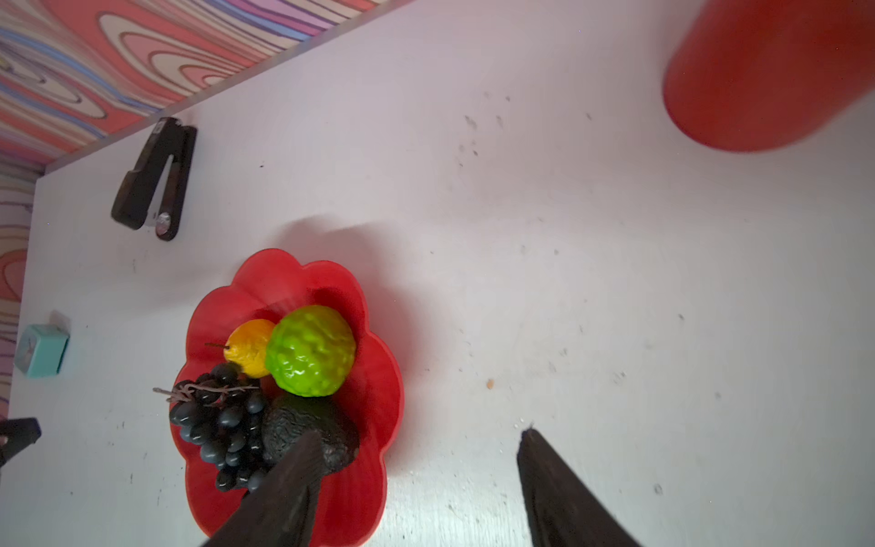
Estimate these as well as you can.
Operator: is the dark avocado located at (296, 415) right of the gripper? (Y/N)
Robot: N.
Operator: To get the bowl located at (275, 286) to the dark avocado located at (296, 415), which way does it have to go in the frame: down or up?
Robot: Down.
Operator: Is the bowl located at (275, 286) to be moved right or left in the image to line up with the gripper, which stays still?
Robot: Right.
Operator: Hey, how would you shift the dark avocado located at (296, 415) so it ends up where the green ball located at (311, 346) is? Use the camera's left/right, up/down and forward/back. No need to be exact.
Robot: 2 centimeters right, 6 centimeters up, 1 centimeter back.
